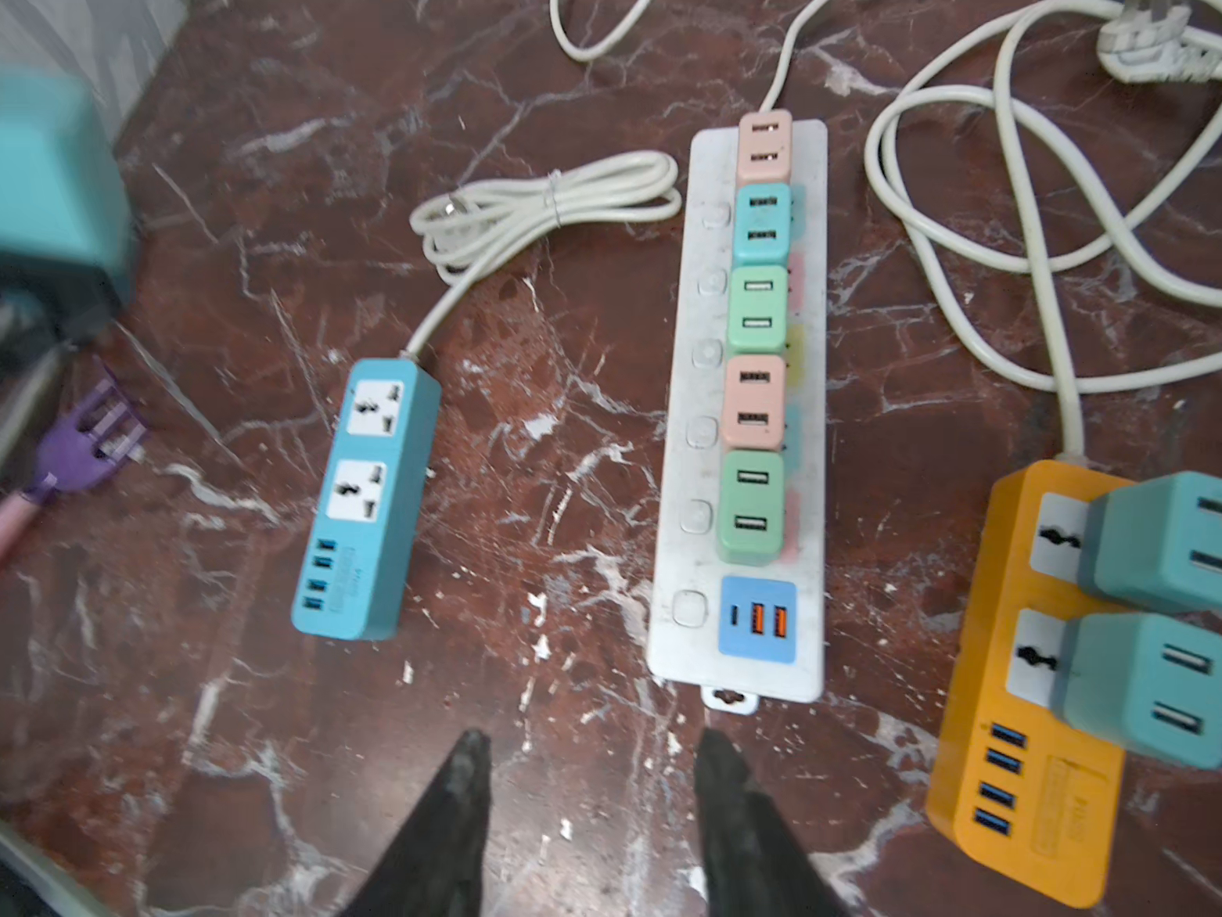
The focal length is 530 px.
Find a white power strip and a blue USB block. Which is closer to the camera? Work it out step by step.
White power strip: at (686, 657), depth: about 25.1 cm
Blue USB block: at (347, 598), depth: about 30.0 cm
Comparison: 25.1 < 30.0
Closer to the camera: white power strip
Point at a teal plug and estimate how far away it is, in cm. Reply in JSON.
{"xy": [1145, 687], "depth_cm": 17.2}
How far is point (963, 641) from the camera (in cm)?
24.7
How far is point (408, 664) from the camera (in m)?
0.314
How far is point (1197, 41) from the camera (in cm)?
28.9
